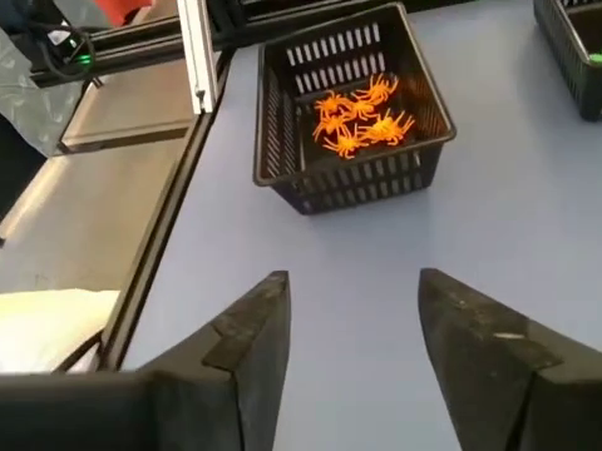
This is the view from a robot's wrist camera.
To aim the arm at the featherweight orange spider at pixel [381, 89], jog it 42 millimeters right and 42 millimeters up.
The fingertips would draw level with the featherweight orange spider at pixel [381, 89] after a forward move of 237 millimeters.
